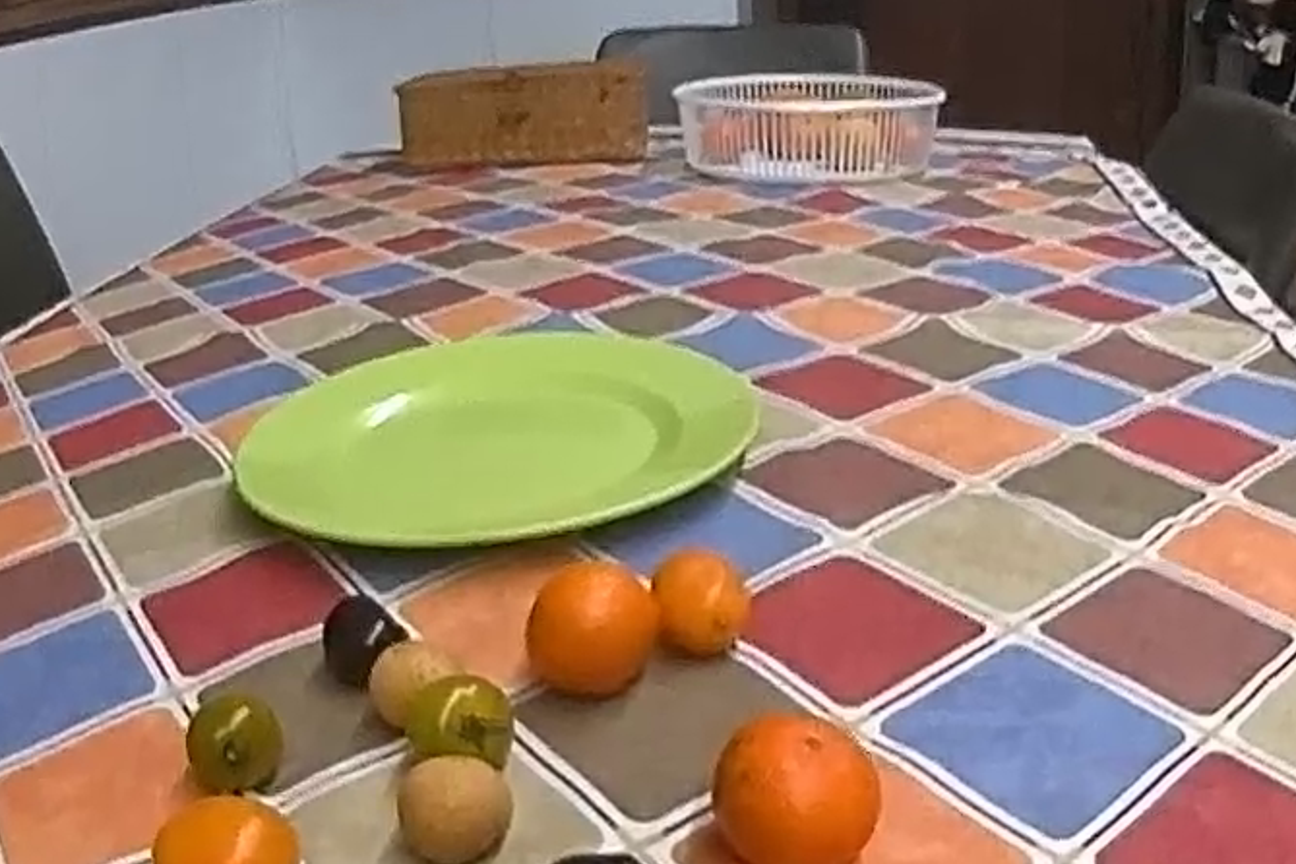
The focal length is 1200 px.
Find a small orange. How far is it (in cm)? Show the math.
Location: (797, 785)
Edge pixels: (713, 796), (882, 796)
Size in the image = 882 − 713 = 169 px
True size ≈ 3.9 cm
Depth = focal length × true size / size in the image = 1200 × 3.9 / 169 = 27.7 cm
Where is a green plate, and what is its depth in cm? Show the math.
Location: (485, 436)
Edge pixels: (237, 468), (755, 411)
Size in the image = √((755 − 237)² + (468 − 411)²) = 521 px
True size ≈ 21.5 cm
Depth = focal length × true size / size in the image = 1200 × 21.5 / 521 = 49.5 cm
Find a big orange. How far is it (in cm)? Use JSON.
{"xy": [227, 855], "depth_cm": 25.5}
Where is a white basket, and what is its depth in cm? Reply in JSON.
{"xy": [787, 130], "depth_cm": 101.3}
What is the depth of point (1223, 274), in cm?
74.5
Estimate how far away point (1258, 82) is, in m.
2.05
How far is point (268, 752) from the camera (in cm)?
30.9
